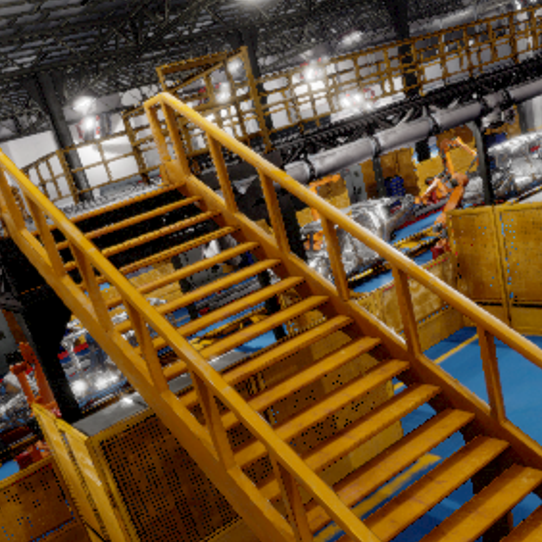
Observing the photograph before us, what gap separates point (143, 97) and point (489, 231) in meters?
30.4

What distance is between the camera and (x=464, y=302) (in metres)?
4.98

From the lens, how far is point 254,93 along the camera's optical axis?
340 inches

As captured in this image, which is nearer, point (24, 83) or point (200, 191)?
point (200, 191)

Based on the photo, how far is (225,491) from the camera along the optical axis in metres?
4.51

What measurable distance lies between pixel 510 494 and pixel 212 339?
11.2m

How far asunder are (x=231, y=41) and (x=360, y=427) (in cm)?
2069

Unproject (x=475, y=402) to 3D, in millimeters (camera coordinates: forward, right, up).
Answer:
(5181, 1709, -1141)

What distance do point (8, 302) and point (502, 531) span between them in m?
5.92

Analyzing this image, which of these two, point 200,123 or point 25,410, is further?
point 25,410

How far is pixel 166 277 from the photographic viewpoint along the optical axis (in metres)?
6.30

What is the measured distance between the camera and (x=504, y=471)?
495cm

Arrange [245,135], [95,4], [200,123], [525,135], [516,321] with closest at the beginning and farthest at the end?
[200,123] < [245,135] < [516,321] < [95,4] < [525,135]

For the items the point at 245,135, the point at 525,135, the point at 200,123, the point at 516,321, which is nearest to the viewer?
the point at 200,123

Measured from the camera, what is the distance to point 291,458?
143 inches

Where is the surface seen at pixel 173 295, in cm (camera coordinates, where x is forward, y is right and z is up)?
(2069, -331, -94)

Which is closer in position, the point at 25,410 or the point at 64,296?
the point at 64,296

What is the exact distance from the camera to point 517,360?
10.1m

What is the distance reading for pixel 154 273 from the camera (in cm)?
2030

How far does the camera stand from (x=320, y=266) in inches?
635

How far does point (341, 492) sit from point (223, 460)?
3.11 feet

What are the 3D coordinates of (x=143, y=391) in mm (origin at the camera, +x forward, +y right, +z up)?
(5172, -1115, -1063)

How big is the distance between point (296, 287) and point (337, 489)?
2.50 m
